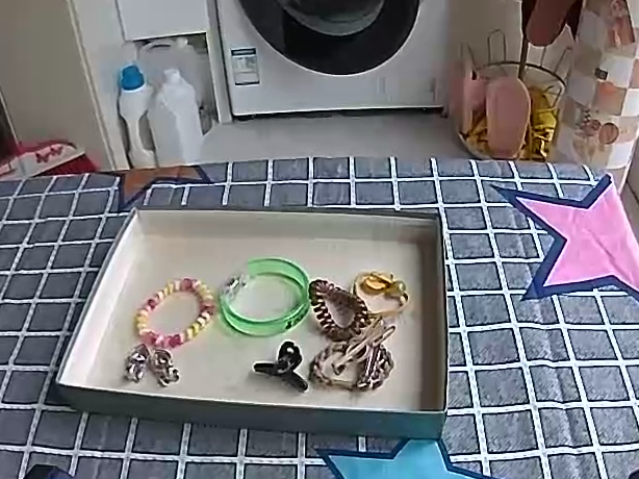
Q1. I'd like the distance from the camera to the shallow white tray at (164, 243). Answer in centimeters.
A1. 59.9 cm

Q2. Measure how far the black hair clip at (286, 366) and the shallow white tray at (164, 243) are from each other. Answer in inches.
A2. 8.0 in

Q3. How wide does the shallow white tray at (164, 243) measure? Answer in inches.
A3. 12.0 in

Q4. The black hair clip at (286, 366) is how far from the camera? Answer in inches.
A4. 18.9 in

